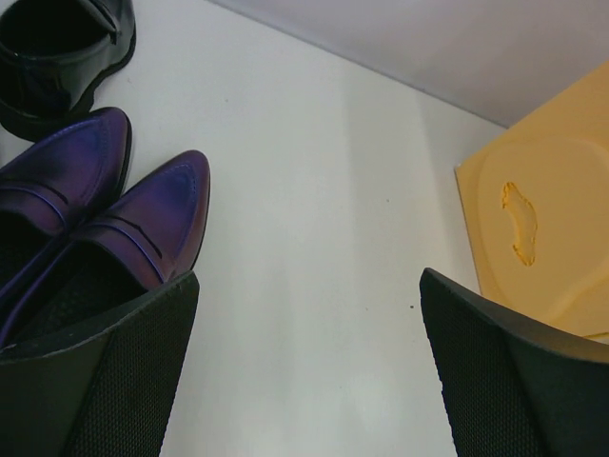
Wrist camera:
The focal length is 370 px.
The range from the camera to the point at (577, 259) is 49.2 cm.
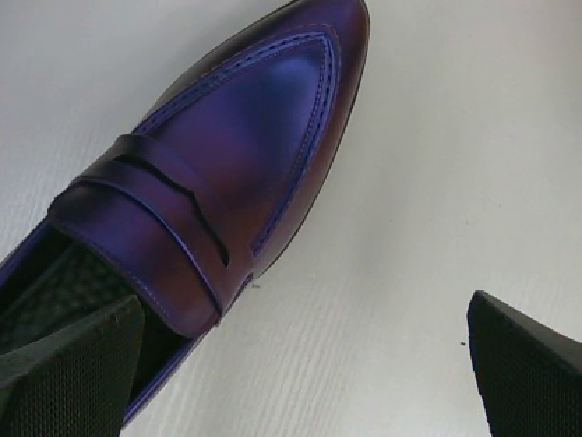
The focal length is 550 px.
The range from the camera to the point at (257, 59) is 26.0 cm.
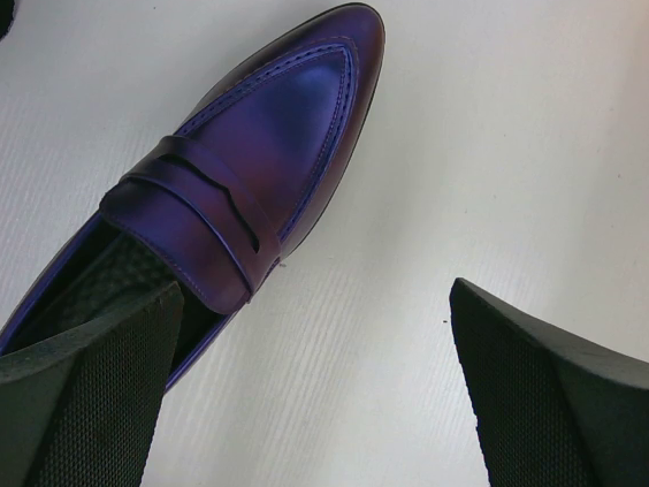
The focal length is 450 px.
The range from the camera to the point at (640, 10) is 35.0 cm.
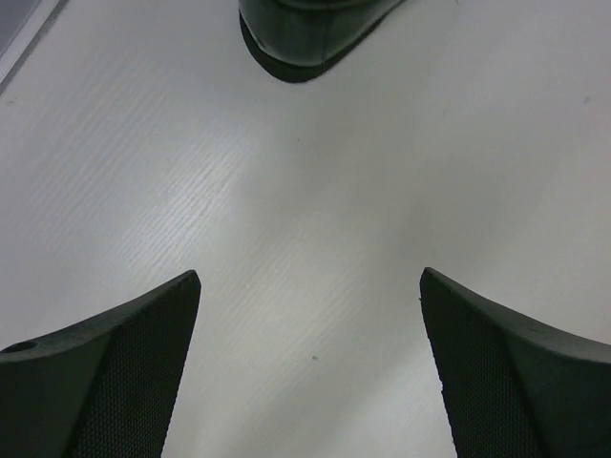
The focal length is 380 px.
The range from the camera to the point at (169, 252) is 28.0 cm.
